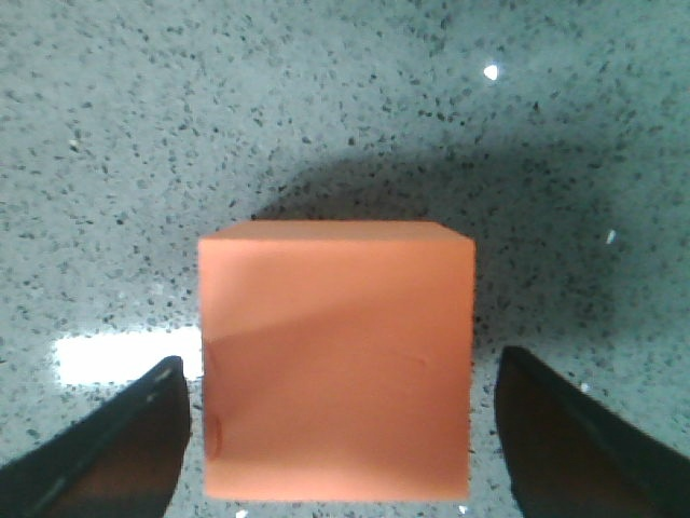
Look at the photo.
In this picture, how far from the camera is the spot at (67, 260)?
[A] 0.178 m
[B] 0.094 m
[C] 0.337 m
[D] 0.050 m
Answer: [A] 0.178 m
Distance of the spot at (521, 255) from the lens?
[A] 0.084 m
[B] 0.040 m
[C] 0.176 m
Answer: [C] 0.176 m
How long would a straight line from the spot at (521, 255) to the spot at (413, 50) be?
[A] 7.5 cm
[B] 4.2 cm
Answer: [A] 7.5 cm
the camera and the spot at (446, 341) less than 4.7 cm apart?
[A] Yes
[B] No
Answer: [B] No
